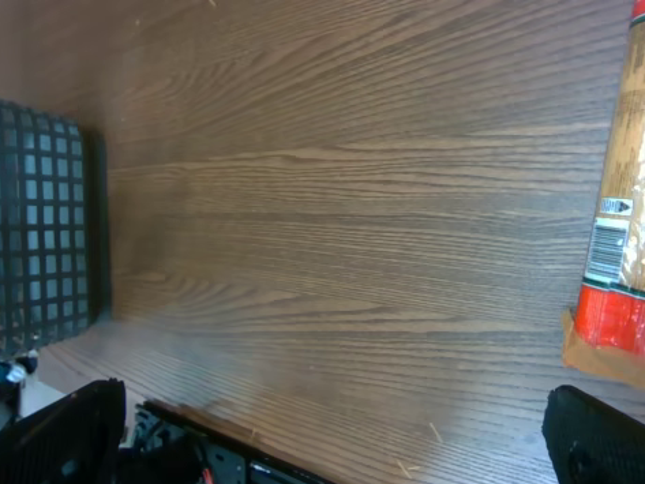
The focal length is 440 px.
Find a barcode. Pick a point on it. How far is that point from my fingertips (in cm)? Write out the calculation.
Where the fingertips would meet: pixel (334, 405), depth ≈ 9.5 cm
Barcode: pixel (610, 229), depth ≈ 30.2 cm
Ahead = object depth − fingertip depth = 30.2 − 9.5 = 20.7 cm
Right of the fingertips ≈ 18.9 cm
Down from the fingertips ≈ -4.4 cm
Distance = √(ahead² + right² + down²) = √(20.7² + 18.9² + (-4.4)²) = 28.4 cm
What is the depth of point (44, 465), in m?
0.071
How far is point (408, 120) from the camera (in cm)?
42.0
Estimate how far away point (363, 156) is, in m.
0.450
